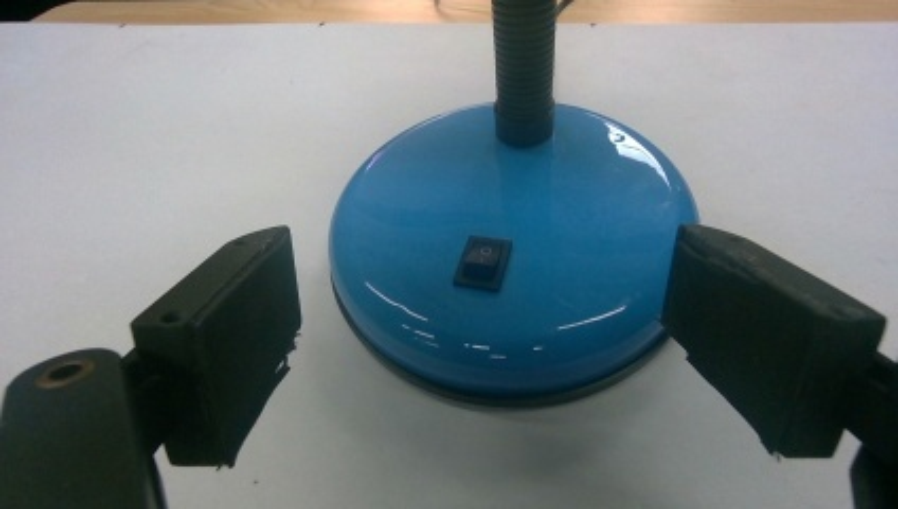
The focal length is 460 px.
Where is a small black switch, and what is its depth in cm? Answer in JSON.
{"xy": [483, 255], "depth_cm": 15.2}
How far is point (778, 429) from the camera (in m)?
0.072
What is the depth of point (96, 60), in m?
0.363
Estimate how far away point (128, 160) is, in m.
0.262
